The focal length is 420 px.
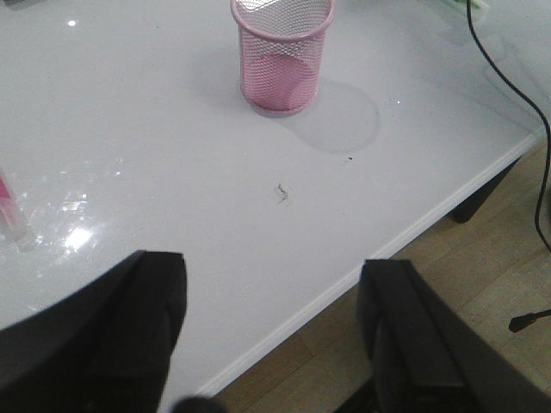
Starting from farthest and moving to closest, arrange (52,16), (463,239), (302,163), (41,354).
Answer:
(463,239)
(52,16)
(302,163)
(41,354)

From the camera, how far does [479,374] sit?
73 mm

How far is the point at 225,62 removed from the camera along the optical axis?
467mm

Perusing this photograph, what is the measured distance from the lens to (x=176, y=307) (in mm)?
102

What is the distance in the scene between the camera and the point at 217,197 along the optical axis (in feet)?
1.25

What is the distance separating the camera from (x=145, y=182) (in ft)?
1.27

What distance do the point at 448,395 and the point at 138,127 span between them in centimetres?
39.6

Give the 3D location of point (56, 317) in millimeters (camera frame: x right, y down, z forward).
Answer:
(-41, 24, 79)

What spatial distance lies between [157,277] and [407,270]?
0.202ft

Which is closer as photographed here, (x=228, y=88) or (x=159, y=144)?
(x=159, y=144)

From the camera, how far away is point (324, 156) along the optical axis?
40.8 cm

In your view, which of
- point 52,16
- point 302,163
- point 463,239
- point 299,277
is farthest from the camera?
point 463,239

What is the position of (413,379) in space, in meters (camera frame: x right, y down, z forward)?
(0.024, 0.033, 0.073)

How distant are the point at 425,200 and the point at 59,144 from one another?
34.8 cm

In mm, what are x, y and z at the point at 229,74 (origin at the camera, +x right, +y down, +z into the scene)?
(-51, -122, 458)

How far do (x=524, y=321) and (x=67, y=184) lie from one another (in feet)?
3.37

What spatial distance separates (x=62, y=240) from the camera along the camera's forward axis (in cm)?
35.9

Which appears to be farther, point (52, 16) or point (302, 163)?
point (52, 16)

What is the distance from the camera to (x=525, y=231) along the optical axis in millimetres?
1103

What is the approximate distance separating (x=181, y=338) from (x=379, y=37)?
38.7cm

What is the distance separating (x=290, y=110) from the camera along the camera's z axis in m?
0.43

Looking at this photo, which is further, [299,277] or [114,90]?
[114,90]

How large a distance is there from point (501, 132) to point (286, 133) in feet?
0.71
